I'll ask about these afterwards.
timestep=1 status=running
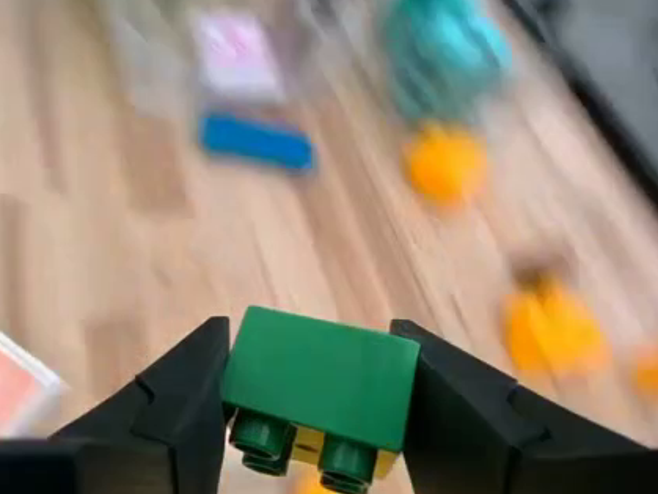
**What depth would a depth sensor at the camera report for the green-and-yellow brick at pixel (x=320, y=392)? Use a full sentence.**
In camera coordinates, the green-and-yellow brick at pixel (x=320, y=392) has a depth of 89mm.

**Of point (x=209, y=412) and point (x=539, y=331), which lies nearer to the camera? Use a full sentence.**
Out of point (x=209, y=412) and point (x=539, y=331), closest to the camera is point (x=209, y=412).

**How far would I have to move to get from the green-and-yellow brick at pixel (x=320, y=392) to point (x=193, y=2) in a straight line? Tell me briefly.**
Straight-line distance, the green-and-yellow brick at pixel (x=320, y=392) to point (x=193, y=2): 512mm.

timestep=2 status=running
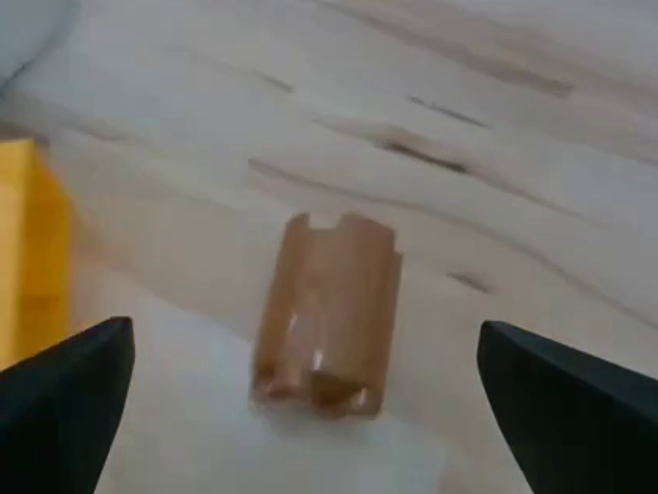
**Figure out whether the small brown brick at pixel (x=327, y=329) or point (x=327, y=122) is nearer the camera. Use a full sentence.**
Checking point (x=327, y=122) against the small brown brick at pixel (x=327, y=329), the one with less depth is the small brown brick at pixel (x=327, y=329).

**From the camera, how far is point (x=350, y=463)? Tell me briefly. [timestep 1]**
The depth of point (x=350, y=463) is 86mm.

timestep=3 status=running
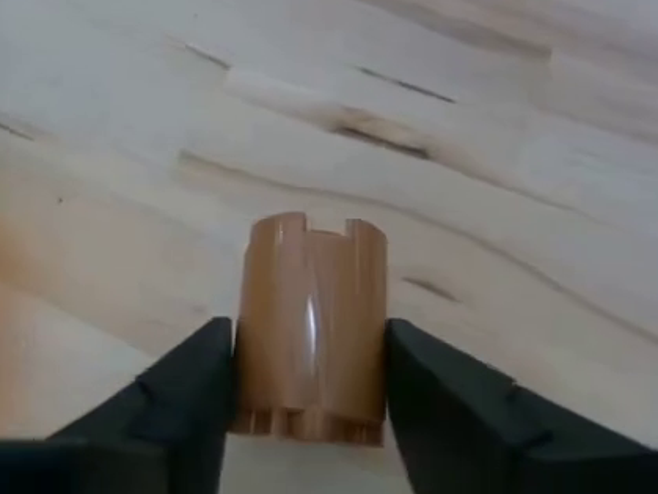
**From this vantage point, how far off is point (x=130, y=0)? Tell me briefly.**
Measured from the camera, point (x=130, y=0) is 159mm away.

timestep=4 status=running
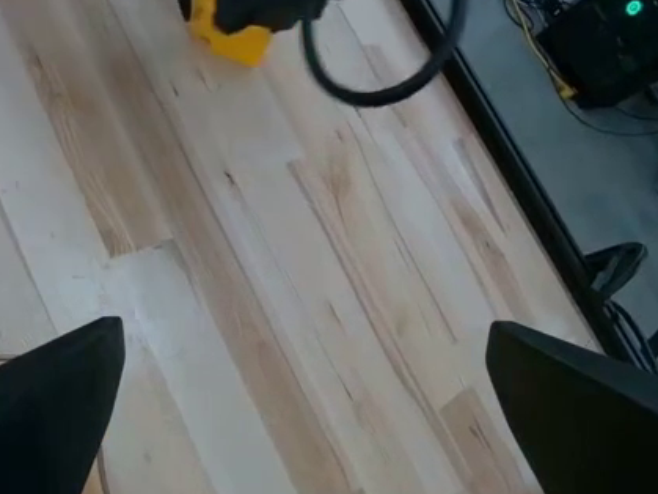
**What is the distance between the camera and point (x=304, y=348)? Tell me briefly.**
Looking through the camera, point (x=304, y=348) is about 343mm away.

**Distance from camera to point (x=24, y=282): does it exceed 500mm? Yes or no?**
no

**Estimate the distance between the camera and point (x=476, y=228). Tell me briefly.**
In camera coordinates, point (x=476, y=228) has a depth of 496mm.

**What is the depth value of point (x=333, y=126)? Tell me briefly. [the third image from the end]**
The camera depth at point (x=333, y=126) is 174mm.

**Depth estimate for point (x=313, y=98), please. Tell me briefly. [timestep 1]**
The depth of point (x=313, y=98) is 491mm.

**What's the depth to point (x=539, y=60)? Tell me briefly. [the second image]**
Point (x=539, y=60) has a depth from the camera of 195mm.

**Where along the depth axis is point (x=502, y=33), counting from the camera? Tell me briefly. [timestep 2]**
Measured from the camera, point (x=502, y=33) is 200mm away.

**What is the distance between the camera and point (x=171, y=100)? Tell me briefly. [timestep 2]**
The distance between the lens and point (x=171, y=100) is 173mm.

